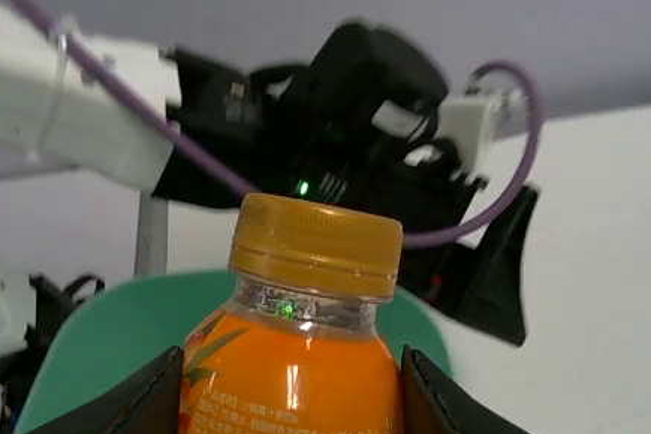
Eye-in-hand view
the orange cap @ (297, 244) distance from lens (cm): 12
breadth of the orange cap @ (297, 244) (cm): 2
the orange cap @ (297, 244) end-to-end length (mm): 36
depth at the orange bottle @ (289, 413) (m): 0.11
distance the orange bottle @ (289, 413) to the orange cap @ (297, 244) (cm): 3
